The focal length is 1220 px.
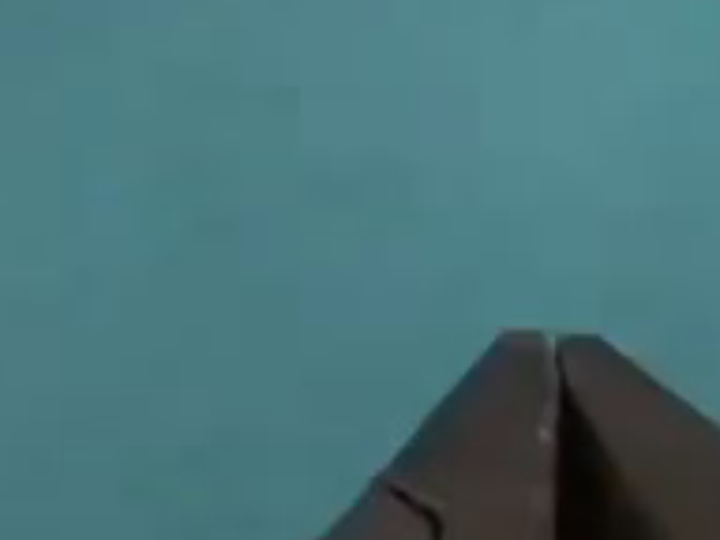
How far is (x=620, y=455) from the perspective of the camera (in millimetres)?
80

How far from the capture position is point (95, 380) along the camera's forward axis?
0.16 metres

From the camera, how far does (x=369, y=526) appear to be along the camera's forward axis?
7.0 cm

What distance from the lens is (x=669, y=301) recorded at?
0.20 meters

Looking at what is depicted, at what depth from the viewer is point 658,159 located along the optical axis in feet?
0.69

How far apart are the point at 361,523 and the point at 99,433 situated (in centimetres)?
9.6

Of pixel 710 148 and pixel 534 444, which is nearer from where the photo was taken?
pixel 534 444

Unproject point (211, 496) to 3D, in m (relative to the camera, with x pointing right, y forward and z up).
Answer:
(-0.019, 0.163, -0.029)

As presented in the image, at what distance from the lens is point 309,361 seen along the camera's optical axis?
0.17 metres

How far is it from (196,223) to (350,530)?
0.11m

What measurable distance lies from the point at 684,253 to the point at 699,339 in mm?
15

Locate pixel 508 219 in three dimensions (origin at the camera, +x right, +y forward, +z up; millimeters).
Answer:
(24, 193, 8)

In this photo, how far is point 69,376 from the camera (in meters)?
0.16

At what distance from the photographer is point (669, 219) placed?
0.21 m

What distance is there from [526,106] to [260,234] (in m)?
0.05

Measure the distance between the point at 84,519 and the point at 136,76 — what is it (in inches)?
2.42

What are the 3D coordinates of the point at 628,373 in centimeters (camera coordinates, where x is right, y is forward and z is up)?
(2.1, 9.6, -0.8)

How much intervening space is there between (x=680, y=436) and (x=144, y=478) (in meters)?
0.09

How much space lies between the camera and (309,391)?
17.2 cm
